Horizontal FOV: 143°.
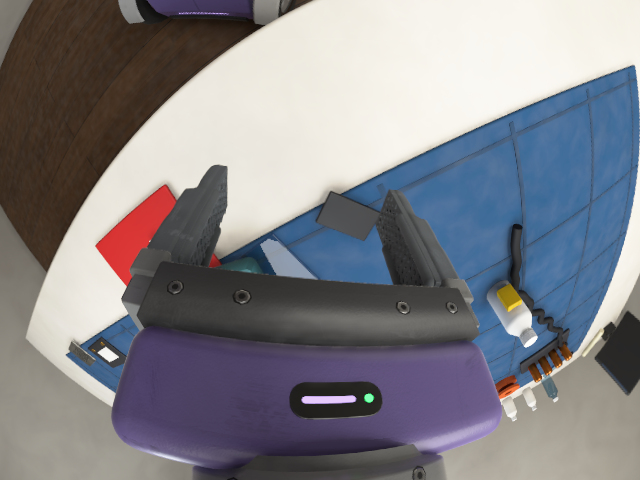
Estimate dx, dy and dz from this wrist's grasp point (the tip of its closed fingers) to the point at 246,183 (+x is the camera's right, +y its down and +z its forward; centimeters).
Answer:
(-8.1, -4.2, 14.5)

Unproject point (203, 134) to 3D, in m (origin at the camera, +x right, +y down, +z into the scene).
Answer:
(-0.135, -0.122, 0.260)

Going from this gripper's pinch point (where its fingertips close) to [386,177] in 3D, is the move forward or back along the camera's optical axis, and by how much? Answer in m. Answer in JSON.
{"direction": "forward", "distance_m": 0.137}

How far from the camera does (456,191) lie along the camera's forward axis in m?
0.298

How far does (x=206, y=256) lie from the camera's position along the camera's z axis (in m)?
0.110

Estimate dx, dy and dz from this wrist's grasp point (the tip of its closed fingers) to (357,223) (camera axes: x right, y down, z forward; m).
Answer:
(0.054, 0.006, 0.163)

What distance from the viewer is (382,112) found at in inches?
10.00

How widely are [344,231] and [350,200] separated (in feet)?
0.139

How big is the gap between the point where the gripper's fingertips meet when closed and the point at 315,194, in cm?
15.8

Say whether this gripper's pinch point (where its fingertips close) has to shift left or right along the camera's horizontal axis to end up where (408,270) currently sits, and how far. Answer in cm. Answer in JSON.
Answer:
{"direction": "right", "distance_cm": 4.9}

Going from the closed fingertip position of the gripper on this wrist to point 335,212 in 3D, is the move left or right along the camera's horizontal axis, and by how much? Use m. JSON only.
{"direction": "right", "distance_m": 0.026}

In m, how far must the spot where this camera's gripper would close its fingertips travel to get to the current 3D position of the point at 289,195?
0.160

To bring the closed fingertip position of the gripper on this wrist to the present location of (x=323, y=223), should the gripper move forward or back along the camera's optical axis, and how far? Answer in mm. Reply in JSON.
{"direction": "forward", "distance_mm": 162}

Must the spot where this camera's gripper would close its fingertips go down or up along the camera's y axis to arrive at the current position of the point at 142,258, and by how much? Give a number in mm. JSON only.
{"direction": "down", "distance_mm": 32}

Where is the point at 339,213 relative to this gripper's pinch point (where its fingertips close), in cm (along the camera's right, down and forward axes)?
(3.1, -0.6, 15.5)

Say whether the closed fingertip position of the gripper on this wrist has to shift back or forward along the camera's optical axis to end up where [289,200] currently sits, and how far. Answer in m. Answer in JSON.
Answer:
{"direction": "forward", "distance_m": 0.159}

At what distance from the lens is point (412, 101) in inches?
9.68

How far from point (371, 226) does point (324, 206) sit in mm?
65

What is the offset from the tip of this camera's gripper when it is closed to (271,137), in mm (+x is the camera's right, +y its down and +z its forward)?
(-46, -88, 116)

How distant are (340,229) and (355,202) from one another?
4.0cm
